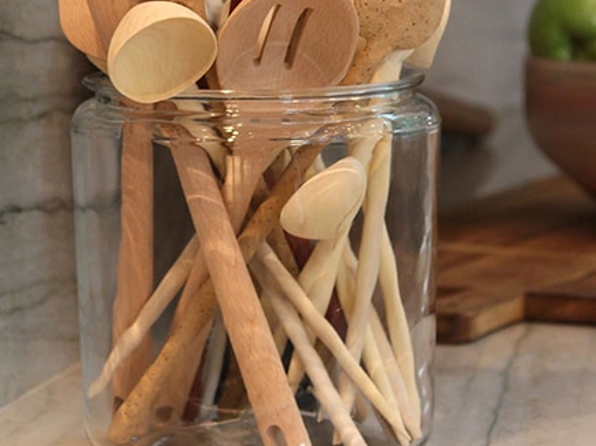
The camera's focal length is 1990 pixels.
the cream colored spoon at (x=327, y=228) width = 35 mm
the glass jar depth from viewpoint = 1087 mm
